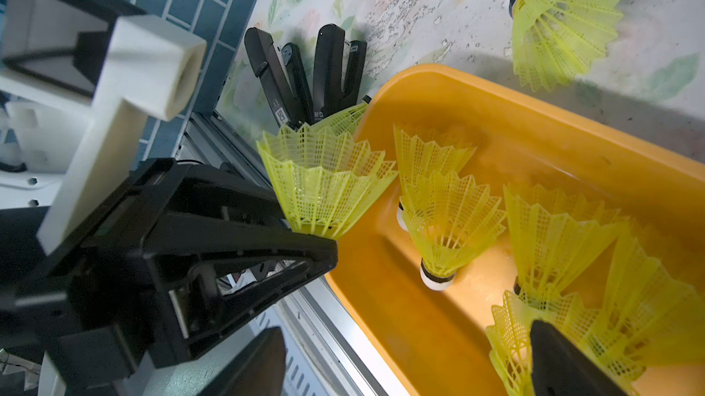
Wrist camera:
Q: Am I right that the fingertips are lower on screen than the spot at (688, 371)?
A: no
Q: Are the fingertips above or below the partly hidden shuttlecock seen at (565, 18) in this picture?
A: below
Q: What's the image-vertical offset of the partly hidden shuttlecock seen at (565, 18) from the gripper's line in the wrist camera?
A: 83 millimeters up
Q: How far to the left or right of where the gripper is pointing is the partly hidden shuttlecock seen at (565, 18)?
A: 116 millimeters right
